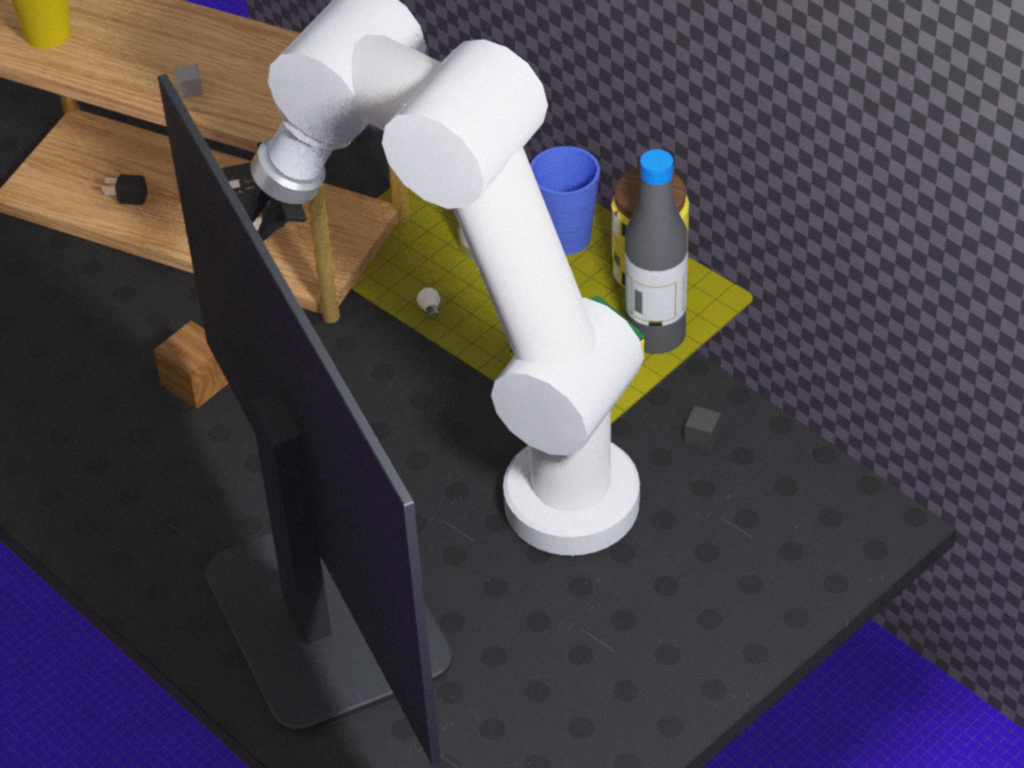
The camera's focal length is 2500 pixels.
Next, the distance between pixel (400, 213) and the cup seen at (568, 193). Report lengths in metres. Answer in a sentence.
Pixel (400, 213) and the cup seen at (568, 193) are 0.21 meters apart.
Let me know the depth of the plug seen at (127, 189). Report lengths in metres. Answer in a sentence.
Seen from the camera, the plug seen at (127, 189) lies at a depth of 2.61 meters.
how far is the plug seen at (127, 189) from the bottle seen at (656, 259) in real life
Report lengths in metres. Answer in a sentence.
The Euclidean distance from the bottle seen at (656, 259) to the plug seen at (127, 189) measures 0.59 meters.
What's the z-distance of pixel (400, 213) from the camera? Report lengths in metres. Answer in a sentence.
In camera coordinates, pixel (400, 213) has a depth of 2.61 meters.
